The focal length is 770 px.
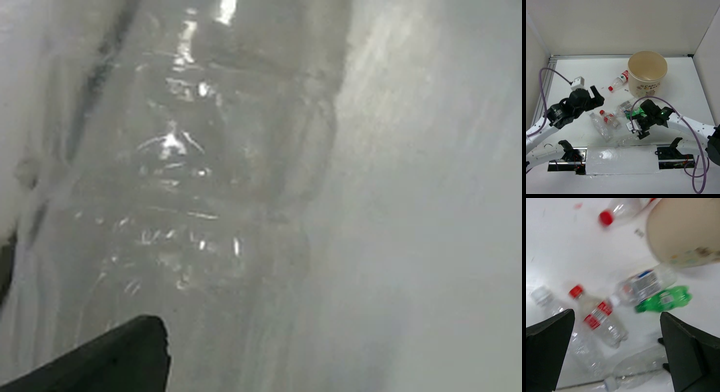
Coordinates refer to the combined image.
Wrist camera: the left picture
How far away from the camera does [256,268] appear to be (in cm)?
21.0

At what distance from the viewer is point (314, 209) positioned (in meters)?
0.210

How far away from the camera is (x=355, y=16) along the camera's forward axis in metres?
0.206

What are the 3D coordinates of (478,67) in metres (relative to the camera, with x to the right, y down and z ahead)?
(0.060, -0.036, 0.208)

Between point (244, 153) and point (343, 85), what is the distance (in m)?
0.032

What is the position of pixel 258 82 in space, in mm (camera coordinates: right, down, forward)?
(0, -30, 207)

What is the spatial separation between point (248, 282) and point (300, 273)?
0.047ft

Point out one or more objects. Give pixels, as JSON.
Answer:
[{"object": "big clear bottle", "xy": [189, 164]}]

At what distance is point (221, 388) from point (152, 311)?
0.094 ft

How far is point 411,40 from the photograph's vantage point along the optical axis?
8.15 inches

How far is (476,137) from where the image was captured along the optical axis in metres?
0.210

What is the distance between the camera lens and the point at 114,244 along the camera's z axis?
208mm

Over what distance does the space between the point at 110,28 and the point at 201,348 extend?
87 millimetres

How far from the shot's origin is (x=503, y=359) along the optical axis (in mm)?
215

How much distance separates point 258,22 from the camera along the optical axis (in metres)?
0.205
